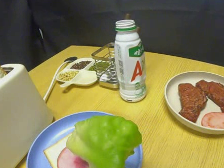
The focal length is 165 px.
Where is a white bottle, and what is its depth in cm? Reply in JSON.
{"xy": [130, 60], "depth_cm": 30.5}
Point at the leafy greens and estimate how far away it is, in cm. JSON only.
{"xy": [104, 143], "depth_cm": 15.2}
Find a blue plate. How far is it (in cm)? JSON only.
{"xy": [47, 141], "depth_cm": 30.4}
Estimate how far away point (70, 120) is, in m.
0.328
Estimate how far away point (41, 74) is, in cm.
57.9
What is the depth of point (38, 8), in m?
0.710
